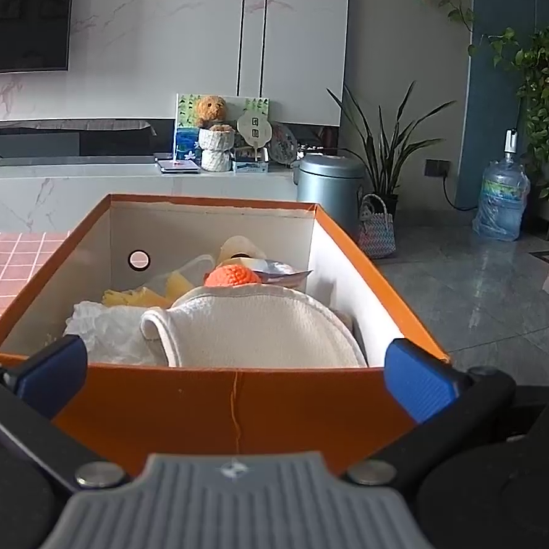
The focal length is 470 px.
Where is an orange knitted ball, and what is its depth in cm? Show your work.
Location: (232, 275)
Endpoints: (207, 276), (255, 272)
Size in pixels = √((255 − 207)² + (276 − 272)²) = 48 px
Physical size ≈ 3.4 cm
Distance from the camera = focal length × physical size / size in pixels = 470 × 3.4 / 48 = 33.3 cm
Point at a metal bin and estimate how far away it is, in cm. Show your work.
Location: (331, 185)
Endpoints: (297, 192), (359, 199)
Size in pixels = √((359 − 297)² + (199 − 192)²) = 62 px
Physical size ≈ 22.3 cm
Distance from the camera = focal length × physical size / size in pixels = 470 × 22.3 / 62 = 169.0 cm
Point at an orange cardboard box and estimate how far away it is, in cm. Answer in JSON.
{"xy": [245, 408], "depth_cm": 18.0}
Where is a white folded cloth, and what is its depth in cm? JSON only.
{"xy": [263, 327], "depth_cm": 28.8}
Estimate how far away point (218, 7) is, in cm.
173.8
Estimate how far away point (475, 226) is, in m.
2.275
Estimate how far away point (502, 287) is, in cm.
159.0
